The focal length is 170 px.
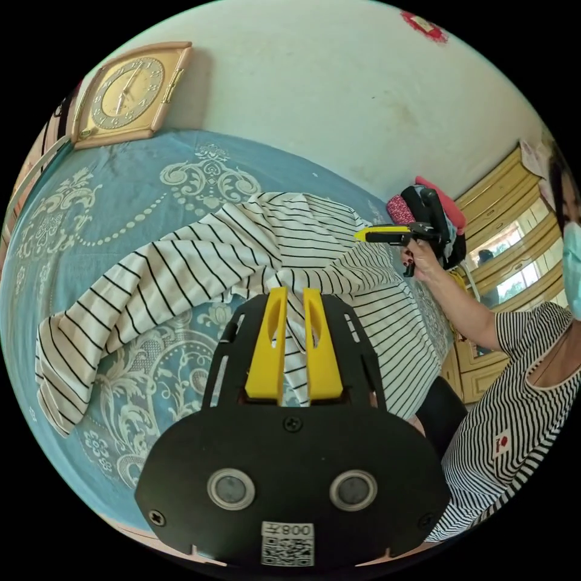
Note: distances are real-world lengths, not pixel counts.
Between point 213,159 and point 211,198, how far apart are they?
0.19 metres

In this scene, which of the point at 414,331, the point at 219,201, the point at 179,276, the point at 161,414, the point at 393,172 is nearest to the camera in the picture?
the point at 161,414

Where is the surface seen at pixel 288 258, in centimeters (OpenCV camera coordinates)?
(-1.0, -7.6, 34.0)

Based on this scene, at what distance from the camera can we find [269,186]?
0.42m

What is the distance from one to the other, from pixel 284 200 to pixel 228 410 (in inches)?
18.54

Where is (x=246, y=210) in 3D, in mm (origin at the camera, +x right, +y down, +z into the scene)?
(-101, -183, 333)

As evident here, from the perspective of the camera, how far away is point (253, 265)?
11.38 inches

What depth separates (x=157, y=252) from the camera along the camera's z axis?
7.99 inches

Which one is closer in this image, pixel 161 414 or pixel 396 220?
pixel 161 414

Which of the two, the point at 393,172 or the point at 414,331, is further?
the point at 393,172

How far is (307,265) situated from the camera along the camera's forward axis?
0.36m

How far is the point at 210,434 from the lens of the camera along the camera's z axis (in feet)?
0.14

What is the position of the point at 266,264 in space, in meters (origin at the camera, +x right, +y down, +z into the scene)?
(-0.048, -0.057, 0.302)

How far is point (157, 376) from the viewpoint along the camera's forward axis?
161mm

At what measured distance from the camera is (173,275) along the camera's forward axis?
20.9cm

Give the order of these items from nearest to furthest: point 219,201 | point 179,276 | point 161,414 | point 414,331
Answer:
1. point 161,414
2. point 179,276
3. point 219,201
4. point 414,331

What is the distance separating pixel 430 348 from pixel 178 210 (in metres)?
0.88

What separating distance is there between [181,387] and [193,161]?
52.5cm

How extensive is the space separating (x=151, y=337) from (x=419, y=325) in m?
0.76

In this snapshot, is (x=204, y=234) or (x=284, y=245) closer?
(x=204, y=234)

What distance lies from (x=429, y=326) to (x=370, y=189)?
90.2cm

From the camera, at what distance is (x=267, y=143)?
0.55m

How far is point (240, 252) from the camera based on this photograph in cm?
27.7
